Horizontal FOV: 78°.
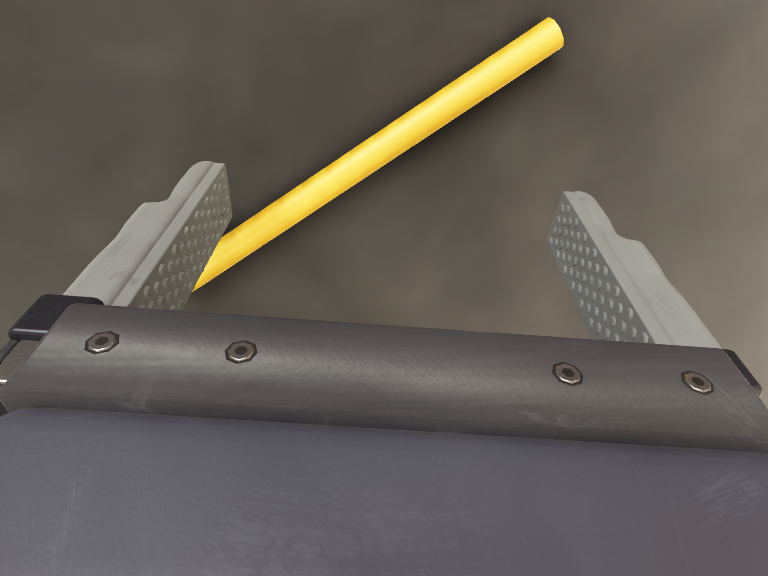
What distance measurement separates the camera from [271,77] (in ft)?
0.564

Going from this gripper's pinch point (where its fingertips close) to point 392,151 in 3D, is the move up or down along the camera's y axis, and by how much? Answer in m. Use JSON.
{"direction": "up", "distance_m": 0.023}

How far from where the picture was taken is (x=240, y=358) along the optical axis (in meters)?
0.070

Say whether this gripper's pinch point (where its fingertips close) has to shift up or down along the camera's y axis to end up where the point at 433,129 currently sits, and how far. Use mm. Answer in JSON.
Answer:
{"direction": "up", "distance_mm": 31}

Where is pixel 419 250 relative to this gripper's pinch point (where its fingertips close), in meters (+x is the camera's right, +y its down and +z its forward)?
(0.013, 0.012, 0.052)

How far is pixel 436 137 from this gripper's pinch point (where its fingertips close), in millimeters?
47

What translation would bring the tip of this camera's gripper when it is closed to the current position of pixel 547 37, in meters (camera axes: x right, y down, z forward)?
(0.055, -0.061, 0.008)

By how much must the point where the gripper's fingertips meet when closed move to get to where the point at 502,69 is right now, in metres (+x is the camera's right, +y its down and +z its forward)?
(0.040, -0.050, 0.010)

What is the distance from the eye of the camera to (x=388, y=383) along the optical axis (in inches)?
2.73

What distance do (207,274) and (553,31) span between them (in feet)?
0.520

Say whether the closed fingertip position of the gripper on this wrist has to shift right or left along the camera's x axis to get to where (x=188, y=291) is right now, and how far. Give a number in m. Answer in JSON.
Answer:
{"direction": "left", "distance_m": 0.057}

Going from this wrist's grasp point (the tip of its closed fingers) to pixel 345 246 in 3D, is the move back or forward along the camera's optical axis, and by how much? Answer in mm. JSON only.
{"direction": "forward", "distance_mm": 45}

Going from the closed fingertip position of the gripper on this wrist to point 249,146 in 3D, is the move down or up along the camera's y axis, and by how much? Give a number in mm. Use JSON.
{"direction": "up", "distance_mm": 25}

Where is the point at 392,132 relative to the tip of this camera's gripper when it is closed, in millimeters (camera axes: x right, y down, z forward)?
(0, -29, 16)

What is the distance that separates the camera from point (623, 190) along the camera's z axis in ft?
0.706

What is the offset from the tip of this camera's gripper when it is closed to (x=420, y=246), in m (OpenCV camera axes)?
(0.013, 0.010, 0.051)

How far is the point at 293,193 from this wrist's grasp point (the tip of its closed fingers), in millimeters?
45

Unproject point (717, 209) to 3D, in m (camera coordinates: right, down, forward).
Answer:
(0.160, -0.038, 0.228)
